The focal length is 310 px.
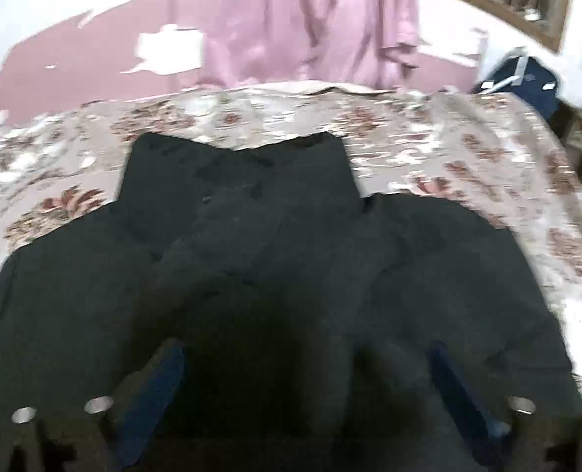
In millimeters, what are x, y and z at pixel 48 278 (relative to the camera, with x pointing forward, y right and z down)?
(191, -200, 30)

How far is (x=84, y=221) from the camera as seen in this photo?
239 mm

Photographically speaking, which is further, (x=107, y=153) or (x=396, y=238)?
(x=107, y=153)

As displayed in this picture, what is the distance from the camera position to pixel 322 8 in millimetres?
699

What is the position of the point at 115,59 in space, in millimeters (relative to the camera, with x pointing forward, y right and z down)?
(736, -560, -568)

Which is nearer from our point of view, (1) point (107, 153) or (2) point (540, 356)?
(2) point (540, 356)

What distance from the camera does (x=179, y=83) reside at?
0.84 m

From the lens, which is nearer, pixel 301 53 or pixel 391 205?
pixel 391 205

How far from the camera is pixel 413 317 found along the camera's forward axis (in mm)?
196

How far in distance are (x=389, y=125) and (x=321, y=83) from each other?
0.30m

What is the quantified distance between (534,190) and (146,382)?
2.858ft

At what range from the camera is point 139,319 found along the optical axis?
0.18m

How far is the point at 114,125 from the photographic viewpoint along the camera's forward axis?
1.850 feet

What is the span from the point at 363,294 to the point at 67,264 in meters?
0.24

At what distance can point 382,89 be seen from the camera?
88.2 cm

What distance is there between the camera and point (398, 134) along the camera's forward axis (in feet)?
2.09

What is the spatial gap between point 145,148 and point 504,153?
899 mm

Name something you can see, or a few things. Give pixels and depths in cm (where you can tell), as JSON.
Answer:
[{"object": "large black padded garment", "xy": [264, 259]}, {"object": "floral bedspread", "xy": [486, 150], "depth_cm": 71.4}]
